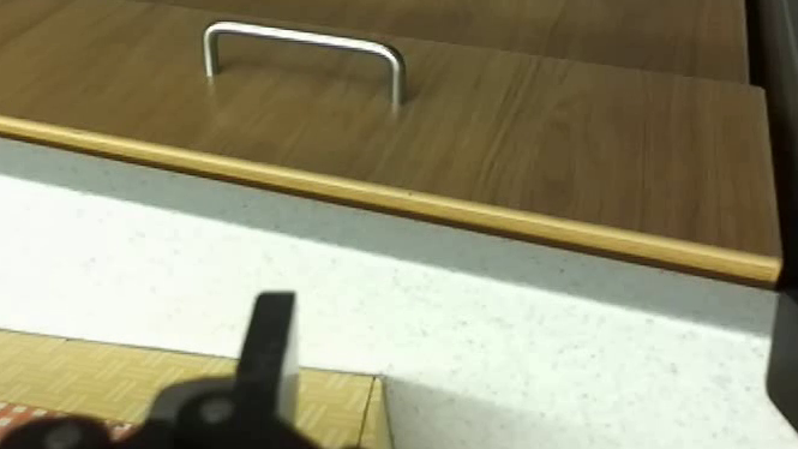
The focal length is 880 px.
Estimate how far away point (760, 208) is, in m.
0.37
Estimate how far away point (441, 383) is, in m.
0.37
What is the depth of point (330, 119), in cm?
43.6
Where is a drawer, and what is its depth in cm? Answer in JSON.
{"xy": [549, 149], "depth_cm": 41.1}
